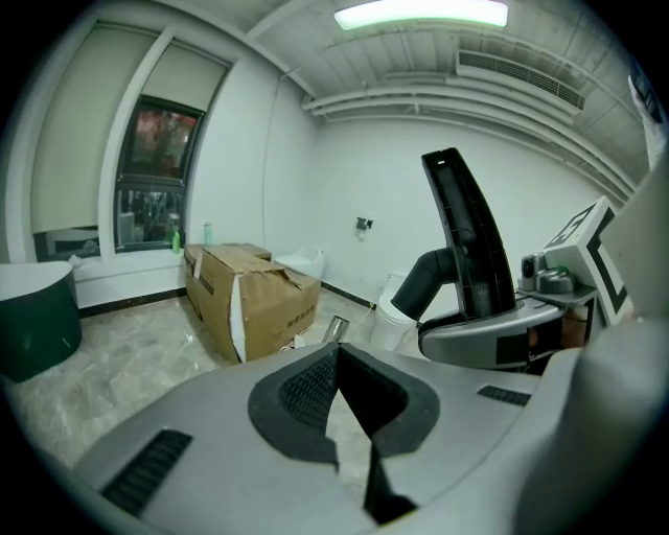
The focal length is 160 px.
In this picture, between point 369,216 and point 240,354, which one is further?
point 369,216

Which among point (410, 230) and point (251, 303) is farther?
point (410, 230)

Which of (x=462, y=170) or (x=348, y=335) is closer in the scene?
(x=462, y=170)

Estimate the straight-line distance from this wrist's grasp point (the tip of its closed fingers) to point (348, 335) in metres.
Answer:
1.452

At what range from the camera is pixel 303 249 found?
6.732 ft

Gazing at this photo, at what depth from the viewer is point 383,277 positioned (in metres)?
1.911

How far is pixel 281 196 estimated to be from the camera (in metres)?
1.904

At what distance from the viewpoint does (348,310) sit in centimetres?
184.3

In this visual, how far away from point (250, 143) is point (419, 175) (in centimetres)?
190.8

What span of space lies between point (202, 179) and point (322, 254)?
5.021 feet

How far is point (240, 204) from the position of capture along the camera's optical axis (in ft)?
4.892

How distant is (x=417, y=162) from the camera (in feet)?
5.030

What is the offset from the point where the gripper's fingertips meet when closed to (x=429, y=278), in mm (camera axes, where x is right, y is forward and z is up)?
(81, 31, 40)

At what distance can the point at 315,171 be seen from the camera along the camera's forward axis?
210.3cm

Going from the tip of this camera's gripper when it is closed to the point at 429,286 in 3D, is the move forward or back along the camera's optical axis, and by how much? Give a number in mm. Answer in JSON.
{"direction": "forward", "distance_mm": 31}

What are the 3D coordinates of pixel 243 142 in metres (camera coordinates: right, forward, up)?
(-0.986, 1.250, 1.267)

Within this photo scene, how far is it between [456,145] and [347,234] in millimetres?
1725

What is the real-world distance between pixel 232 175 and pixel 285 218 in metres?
0.886

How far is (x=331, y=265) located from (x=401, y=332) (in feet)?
4.264

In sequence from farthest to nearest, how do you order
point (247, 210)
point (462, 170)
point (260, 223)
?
1. point (260, 223)
2. point (247, 210)
3. point (462, 170)

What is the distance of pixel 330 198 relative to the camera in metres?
2.052

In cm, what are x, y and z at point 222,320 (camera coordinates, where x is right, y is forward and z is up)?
(-60.2, 68.8, -29.2)

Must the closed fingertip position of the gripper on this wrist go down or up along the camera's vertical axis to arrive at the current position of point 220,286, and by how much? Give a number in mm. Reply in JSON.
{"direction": "down", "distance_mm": 60}

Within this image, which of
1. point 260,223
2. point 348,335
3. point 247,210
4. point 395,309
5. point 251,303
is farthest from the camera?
point 260,223

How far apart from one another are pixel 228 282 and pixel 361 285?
1.627 meters

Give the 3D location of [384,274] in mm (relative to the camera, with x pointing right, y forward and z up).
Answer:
(569, 1898, -123)

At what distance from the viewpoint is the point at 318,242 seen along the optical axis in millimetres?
2206
